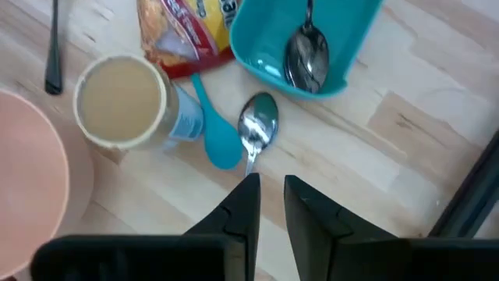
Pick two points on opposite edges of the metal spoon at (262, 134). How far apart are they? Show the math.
Real span ≈ 3.7 cm
Opposite edges: (239, 134), (276, 134)
Span in the image = 276 - 239 = 37 px
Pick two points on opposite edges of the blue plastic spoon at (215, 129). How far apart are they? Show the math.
Real span ≈ 10.1 cm
Opposite edges: (192, 75), (232, 167)
Span in the image = √((232 - 192)² + (167 - 75)²) = 100 px
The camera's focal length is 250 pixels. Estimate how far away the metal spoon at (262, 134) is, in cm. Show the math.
Distance = focal length × real span / span in the image = 250 × 3.7 / 37 = 25.0 cm
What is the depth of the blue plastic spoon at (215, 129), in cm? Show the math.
Distance = focal length × real span / span in the image = 250 × 10.1 / 100 = 25.2 cm
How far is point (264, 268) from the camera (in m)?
0.25
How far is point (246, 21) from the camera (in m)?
0.22
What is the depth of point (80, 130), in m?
0.27
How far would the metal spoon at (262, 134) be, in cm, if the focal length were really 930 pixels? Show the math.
Distance = focal length × real span / span in the image = 930 × 3.7 / 37 = 93.0 cm
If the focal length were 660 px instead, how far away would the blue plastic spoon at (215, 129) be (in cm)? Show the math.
Distance = focal length × real span / span in the image = 660 × 10.1 / 100 = 66.7 cm
